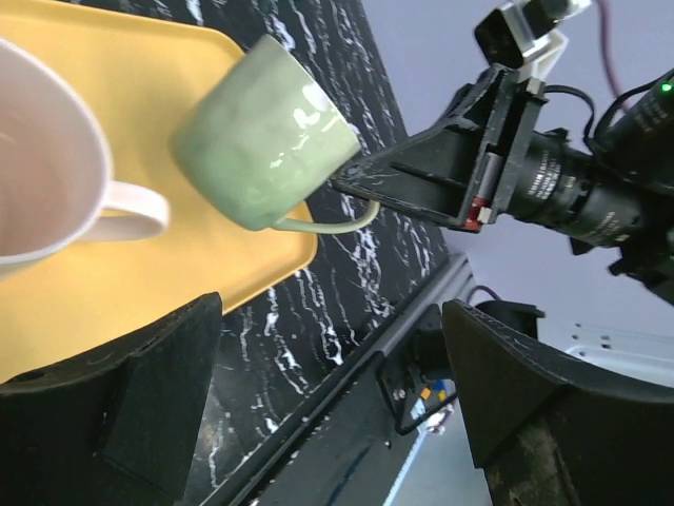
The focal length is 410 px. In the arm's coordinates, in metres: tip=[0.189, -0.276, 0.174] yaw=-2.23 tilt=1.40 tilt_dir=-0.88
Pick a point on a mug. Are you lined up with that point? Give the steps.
Mug: at (265, 137)
Spot straight below the gripper: (117, 357)
Offset right in the image ≈ -0.003 m
Offset up in the image ≈ 0.103 m
Image right, in the arm's axes = (cos(yaw), sin(yaw)) = (cos(-2.23), sin(-2.23)) = (-0.612, -0.790)
Image up, in the arm's axes = (-sin(yaw), cos(yaw)) = (0.790, -0.612)
Move = offset right × image right + offset up × image up = -0.003 × (-0.612, -0.790) + 0.103 × (0.790, -0.612) = (0.083, -0.061) m
Goal = tip + move = (0.189, -0.276) + (0.083, -0.061) = (0.272, -0.337) m
Distance to move = √(0.083² + (-0.061)²) = 0.103 m
Lined up (within 0.02 m)? 0.103 ≥ 0.02, so no
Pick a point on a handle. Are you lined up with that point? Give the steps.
Handle: at (149, 210)
Spot straight below the gripper: (117, 357)
Offset right in the image ≈ -0.036 m (measured in the arm's xy plane; from this camera angle, the point appears right of the landing spot)
Offset up in the image ≈ 0.055 m
Image right, in the arm's axes = (cos(yaw), sin(yaw)) = (cos(-2.23), sin(-2.23)) = (-0.612, -0.790)
Image up, in the arm's axes = (-sin(yaw), cos(yaw)) = (0.790, -0.612)
Move = offset right × image right + offset up × image up = -0.036 × (-0.612, -0.790) + 0.055 × (0.790, -0.612) = (0.065, -0.005) m
Goal = tip + move = (0.189, -0.276) + (0.065, -0.005) = (0.254, -0.281) m
Distance to move = √(0.065² + (-0.005)²) = 0.065 m
Lined up (within 0.02 m)? 0.065 ≥ 0.02, so no
